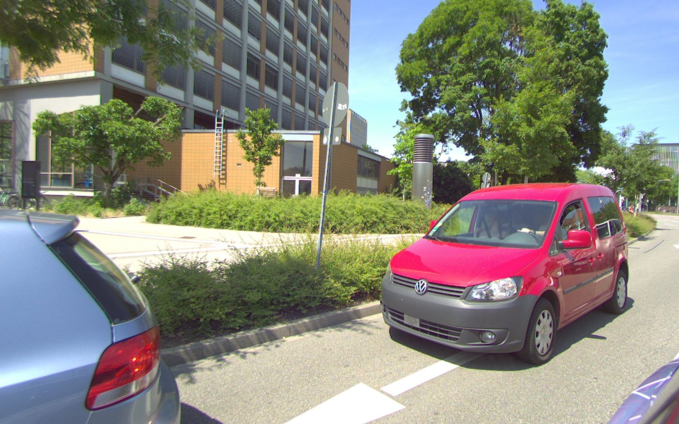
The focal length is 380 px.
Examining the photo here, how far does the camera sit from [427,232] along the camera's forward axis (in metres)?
5.10

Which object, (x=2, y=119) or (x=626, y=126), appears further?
(x=2, y=119)

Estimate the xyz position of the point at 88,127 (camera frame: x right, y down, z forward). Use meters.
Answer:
(-12.97, -4.21, 19.54)

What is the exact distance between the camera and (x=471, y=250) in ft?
13.2

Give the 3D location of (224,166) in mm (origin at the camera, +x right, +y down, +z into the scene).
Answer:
(-7184, -2725, 23786)

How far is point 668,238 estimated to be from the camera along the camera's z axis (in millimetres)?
18771

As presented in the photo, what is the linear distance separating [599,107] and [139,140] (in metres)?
31.0

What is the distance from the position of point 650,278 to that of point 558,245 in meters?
6.00

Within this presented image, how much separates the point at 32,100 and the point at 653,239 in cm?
3588

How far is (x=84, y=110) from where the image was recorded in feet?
64.7

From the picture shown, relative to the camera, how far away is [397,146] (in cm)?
2173

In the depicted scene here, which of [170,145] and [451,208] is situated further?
[170,145]

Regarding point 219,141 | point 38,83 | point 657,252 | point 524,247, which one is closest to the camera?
point 524,247

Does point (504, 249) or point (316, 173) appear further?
point (316, 173)

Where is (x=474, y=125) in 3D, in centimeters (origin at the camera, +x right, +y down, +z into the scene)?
(1163, -718, 3254)

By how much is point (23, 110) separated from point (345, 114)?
91.9ft

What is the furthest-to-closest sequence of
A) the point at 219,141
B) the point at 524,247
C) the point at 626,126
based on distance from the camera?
1. the point at 219,141
2. the point at 626,126
3. the point at 524,247

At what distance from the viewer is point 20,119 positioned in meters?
24.1

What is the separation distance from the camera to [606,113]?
2838 centimetres

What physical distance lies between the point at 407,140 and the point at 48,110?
72.0ft

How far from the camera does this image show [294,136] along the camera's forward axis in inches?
888

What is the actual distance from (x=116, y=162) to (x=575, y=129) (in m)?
33.3

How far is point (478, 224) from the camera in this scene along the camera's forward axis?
5.79 metres
